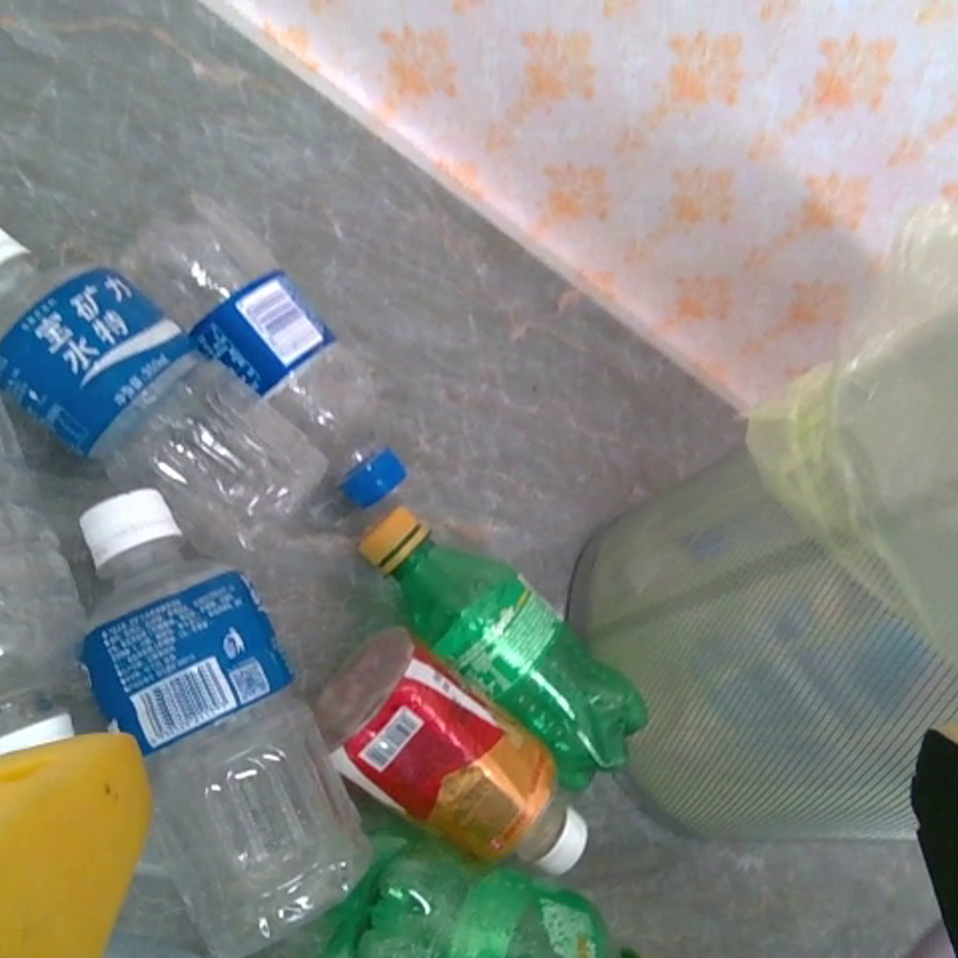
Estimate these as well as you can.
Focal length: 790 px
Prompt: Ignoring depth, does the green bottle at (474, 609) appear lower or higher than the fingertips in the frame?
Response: higher

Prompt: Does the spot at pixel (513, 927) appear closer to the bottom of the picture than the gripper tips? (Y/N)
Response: Y

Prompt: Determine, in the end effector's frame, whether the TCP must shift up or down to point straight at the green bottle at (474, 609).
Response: down

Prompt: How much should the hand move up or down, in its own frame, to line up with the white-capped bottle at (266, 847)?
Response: 14.9 centimeters down

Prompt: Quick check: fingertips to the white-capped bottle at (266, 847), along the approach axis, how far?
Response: 10.9 centimeters

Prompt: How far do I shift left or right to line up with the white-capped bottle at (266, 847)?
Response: 8.5 centimeters left

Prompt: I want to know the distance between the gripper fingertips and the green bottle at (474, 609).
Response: 26.5 centimeters

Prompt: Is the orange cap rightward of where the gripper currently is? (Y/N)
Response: N

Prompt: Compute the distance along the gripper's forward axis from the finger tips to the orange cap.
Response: 24.4 centimeters

